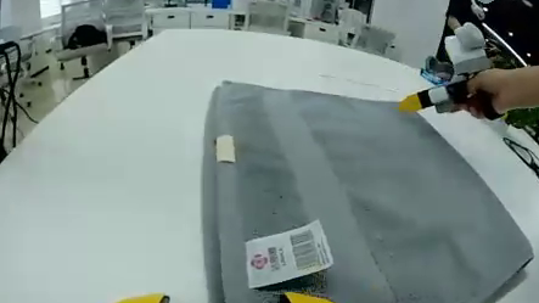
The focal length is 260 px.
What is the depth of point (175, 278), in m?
0.142
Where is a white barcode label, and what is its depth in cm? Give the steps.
Position in the image: (296, 253)
Endpoints: (247, 266), (327, 243)
Size in pixels = √((327 − 247)² + (266 − 243)²) = 83 px
True size ≈ 4.8 cm
Distance from the camera = focal length × true size ÷ size in pixels = 260 × 4.8 ÷ 83 = 15.0 cm
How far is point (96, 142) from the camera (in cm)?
24.3
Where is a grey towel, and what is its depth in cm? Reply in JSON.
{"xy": [426, 245], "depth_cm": 16.4}
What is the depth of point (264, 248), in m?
0.150
